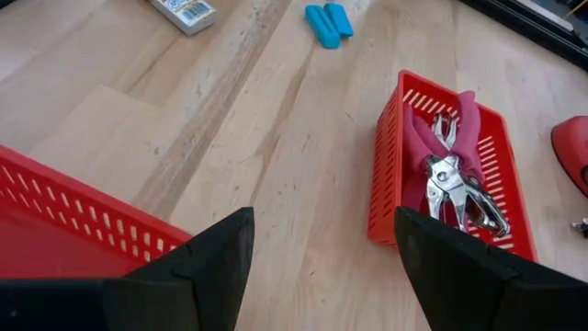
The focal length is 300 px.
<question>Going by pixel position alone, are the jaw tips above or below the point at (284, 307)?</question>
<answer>The jaw tips appear above the point at (284, 307) in the photo.</answer>
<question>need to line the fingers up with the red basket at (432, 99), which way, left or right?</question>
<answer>I'd say right.</answer>
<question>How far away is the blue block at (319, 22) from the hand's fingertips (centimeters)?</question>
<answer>Around 28.6 cm, I'd say.</answer>
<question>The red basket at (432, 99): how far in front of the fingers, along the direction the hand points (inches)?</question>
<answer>I'd say 6.9 in.</answer>
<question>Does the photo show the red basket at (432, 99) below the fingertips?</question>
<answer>No.</answer>
